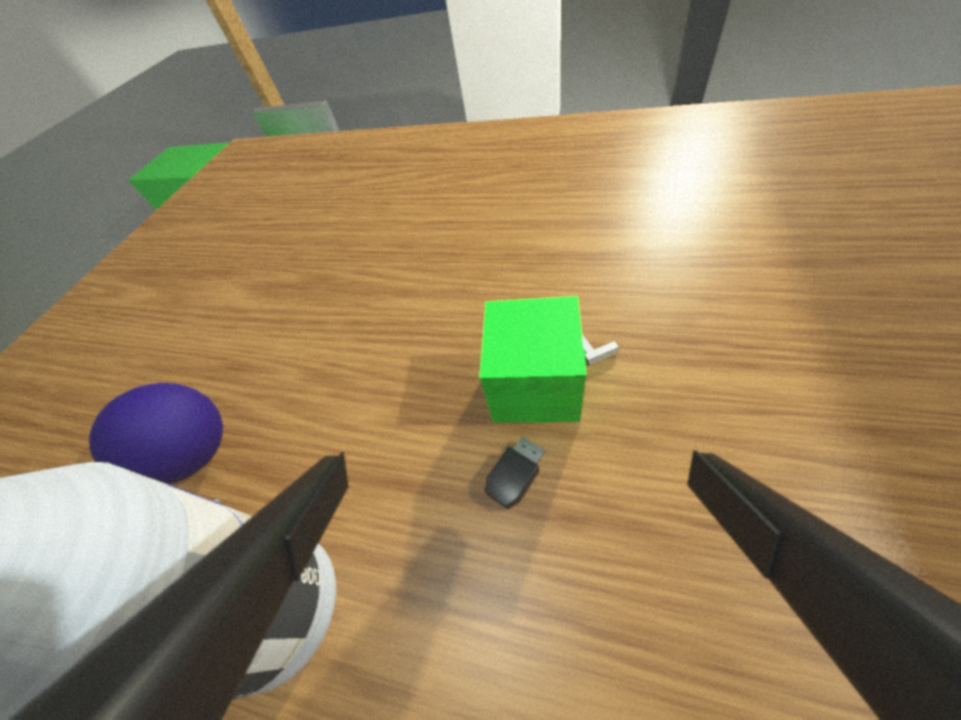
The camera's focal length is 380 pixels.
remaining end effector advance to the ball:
7.3 centimeters
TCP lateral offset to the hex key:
5.8 centimeters to the right
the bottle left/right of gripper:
left
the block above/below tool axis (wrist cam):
1.0 centimeters up
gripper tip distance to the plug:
7.9 centimeters
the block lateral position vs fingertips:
1.3 centimeters to the right
